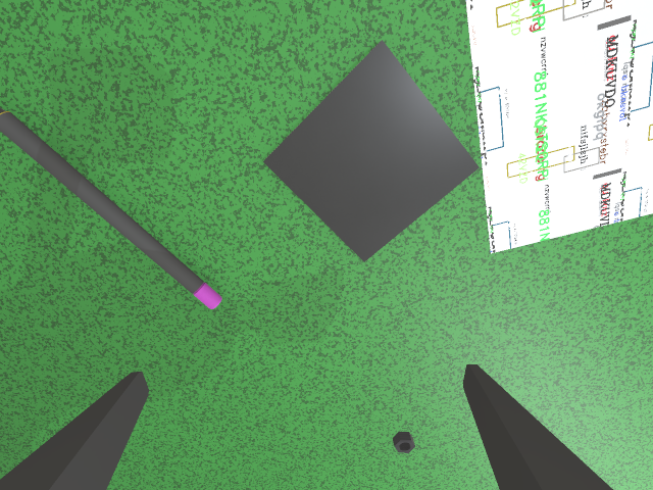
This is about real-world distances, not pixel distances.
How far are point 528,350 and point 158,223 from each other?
0.230 meters

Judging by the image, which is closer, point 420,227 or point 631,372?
point 420,227

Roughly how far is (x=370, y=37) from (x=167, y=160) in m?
0.109

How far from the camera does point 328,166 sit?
0.546 feet

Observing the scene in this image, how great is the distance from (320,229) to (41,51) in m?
0.145

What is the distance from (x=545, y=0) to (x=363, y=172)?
101 millimetres

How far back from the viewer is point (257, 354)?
0.218m

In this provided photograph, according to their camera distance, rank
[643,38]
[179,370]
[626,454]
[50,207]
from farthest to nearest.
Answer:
[626,454], [179,370], [50,207], [643,38]

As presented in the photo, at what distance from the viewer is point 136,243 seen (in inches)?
6.97

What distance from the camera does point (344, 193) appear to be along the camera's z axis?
17.2cm

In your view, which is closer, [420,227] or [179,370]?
[420,227]

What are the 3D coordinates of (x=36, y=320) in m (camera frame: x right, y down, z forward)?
(-0.170, 0.044, 0.205)

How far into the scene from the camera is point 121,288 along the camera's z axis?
0.648 ft

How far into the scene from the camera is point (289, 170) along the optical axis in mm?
167

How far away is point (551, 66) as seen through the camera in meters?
0.156

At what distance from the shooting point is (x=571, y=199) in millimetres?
181

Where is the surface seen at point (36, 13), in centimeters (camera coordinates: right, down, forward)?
(-12.0, -9.5, 14.5)
